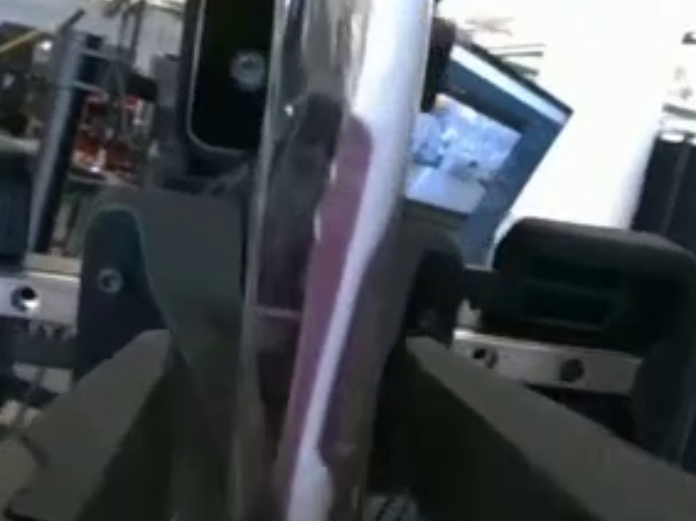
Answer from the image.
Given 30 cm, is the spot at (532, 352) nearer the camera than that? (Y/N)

Y

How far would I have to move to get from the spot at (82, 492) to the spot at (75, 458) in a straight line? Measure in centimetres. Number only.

0.6

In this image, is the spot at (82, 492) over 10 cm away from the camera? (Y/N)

N

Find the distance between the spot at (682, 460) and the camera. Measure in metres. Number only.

0.599

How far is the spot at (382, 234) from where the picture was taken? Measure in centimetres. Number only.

14.2

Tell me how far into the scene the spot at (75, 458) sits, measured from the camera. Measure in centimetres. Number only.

6.8

